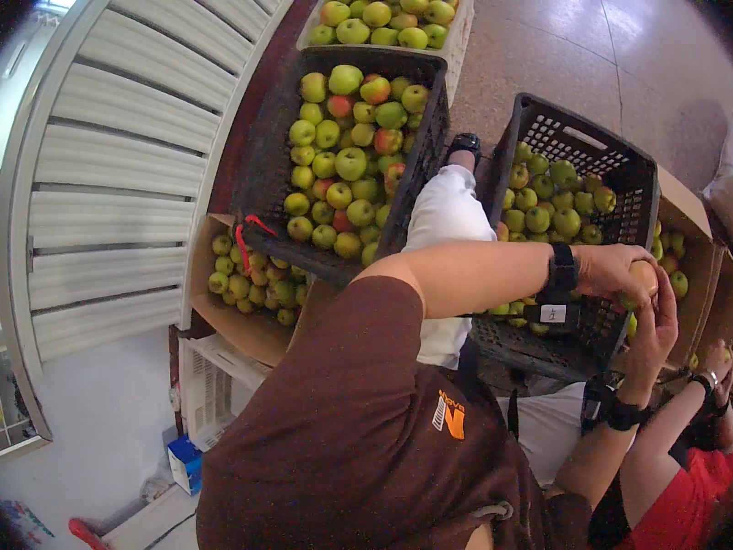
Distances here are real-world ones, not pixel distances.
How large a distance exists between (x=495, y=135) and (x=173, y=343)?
4.059 feet

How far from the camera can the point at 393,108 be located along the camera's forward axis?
0.516 metres

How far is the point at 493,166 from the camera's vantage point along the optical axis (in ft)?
2.202

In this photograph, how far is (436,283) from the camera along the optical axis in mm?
260

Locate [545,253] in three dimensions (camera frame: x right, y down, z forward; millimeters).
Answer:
(181, -23, 245)

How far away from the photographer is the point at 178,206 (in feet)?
2.235

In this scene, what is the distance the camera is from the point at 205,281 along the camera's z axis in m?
0.775

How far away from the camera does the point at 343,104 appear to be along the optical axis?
0.559 meters

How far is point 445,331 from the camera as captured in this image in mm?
363

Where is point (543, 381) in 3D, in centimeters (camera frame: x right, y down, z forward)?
(33.4, 20.0, 42.8)

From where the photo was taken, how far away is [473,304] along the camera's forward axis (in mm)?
263

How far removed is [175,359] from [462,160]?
1.129 meters

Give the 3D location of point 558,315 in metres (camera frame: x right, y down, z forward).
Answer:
(0.210, 0.044, 0.255)

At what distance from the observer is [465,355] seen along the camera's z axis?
0.412 meters
